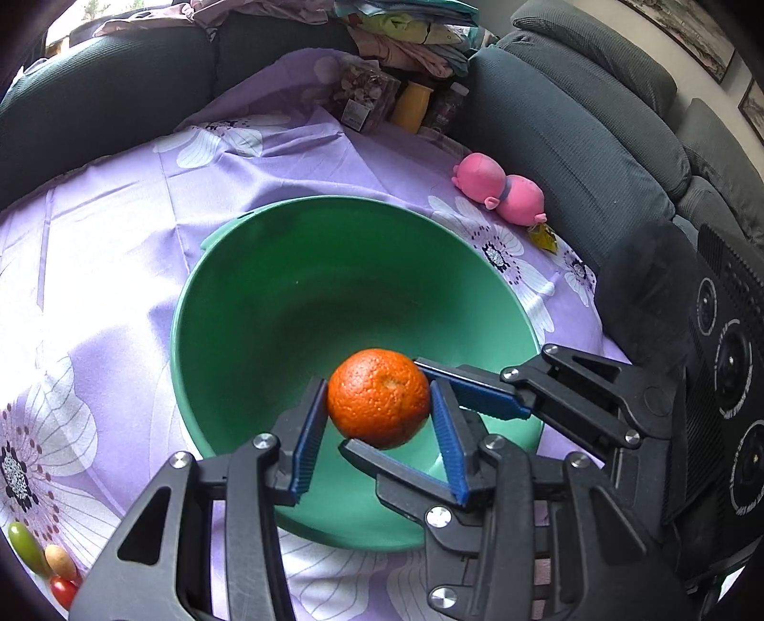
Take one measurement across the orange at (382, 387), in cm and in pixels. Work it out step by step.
Actual size ≈ 3.7 cm
Edge pixels: (364, 442), (395, 351)
Size in pixels = √((395 - 364)² + (442 - 351)²) = 96 px
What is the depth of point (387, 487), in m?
0.085
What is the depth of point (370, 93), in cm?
38.9
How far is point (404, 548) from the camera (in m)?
0.085
